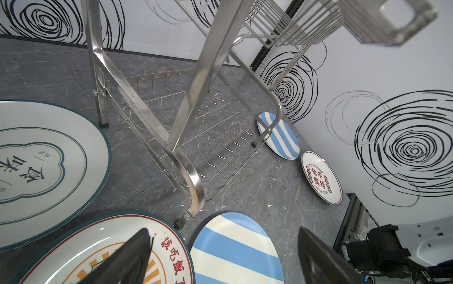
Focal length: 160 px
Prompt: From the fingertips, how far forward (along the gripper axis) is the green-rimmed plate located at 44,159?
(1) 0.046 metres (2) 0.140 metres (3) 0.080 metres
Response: (2) 0.140 metres

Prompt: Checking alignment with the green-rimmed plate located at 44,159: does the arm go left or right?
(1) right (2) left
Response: (2) left

